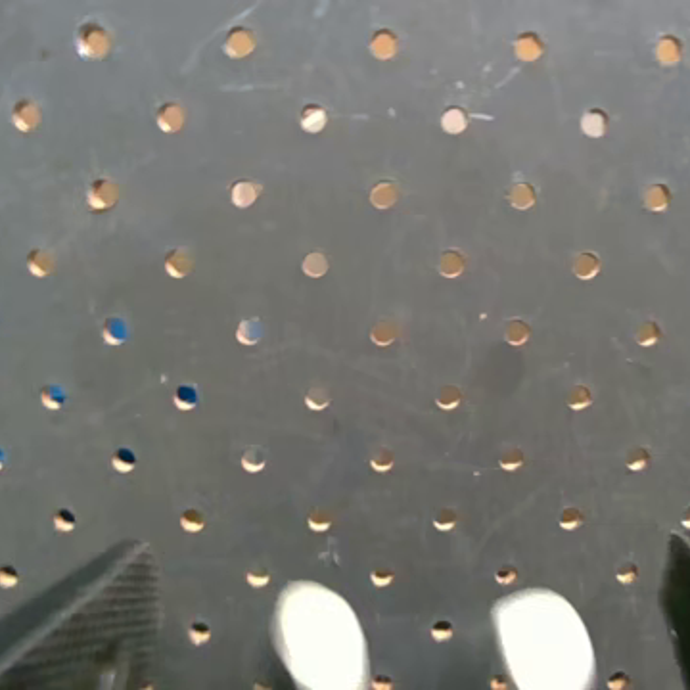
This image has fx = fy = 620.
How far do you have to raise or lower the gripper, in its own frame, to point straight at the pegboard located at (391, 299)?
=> It's 3.0 cm up.
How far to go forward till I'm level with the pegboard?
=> Roughly 4.0 cm.
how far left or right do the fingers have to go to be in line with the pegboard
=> Something like 0.4 cm left.
